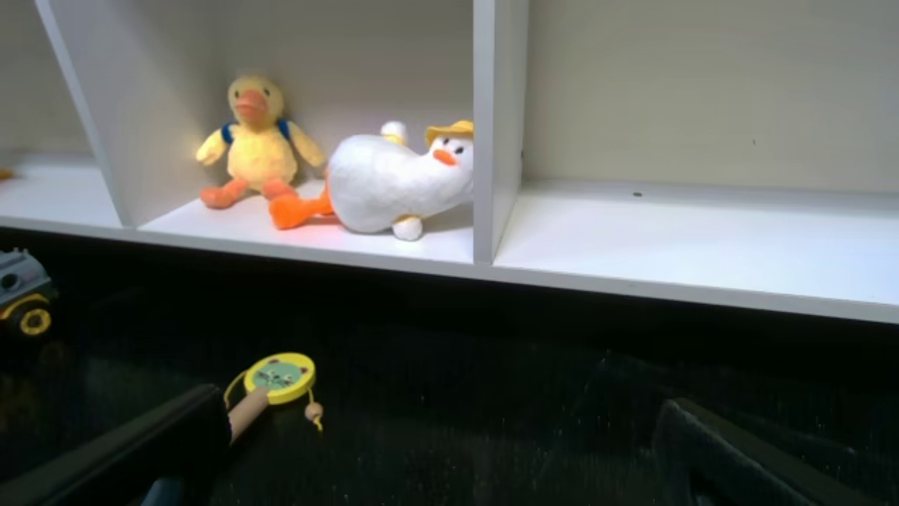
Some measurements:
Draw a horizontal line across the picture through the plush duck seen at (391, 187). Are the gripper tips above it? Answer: No.
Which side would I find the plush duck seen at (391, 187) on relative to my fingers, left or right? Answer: Left.
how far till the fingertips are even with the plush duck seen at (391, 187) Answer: Roughly 24.9 centimeters.
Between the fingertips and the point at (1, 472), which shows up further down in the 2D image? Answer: The point at (1, 472).
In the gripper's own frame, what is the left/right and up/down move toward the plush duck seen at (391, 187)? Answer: Left: 4.6 centimeters, down: 4.2 centimeters.
